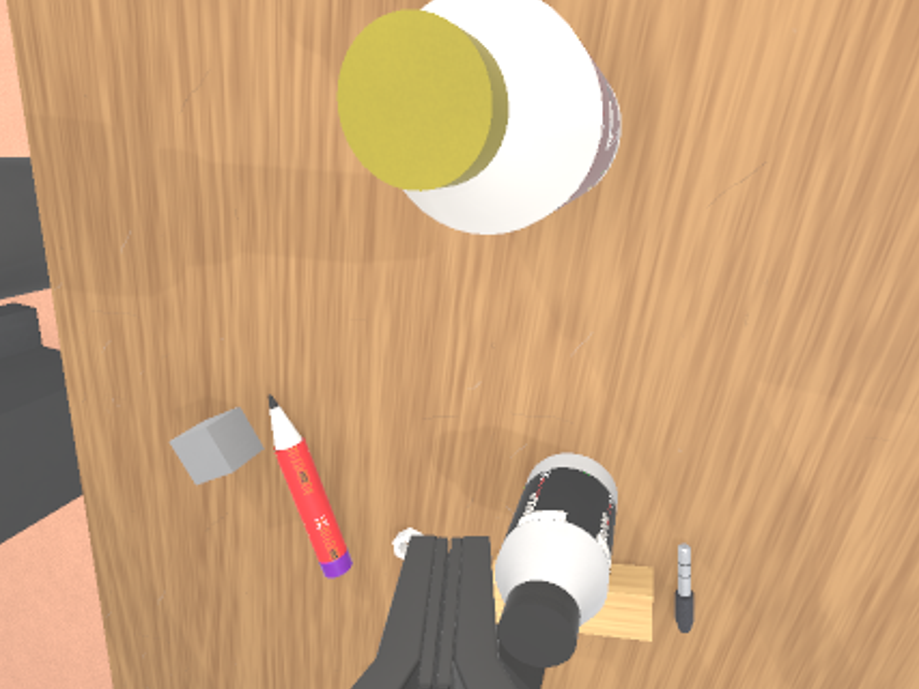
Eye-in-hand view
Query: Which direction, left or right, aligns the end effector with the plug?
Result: right
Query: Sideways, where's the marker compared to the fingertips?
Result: Just about 4.1 inches to the left.
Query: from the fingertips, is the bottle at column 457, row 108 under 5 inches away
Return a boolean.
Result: true
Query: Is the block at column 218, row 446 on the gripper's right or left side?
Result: Left, that's it.
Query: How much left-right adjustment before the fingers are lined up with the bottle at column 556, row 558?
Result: I'd say 1.1 inches to the right.
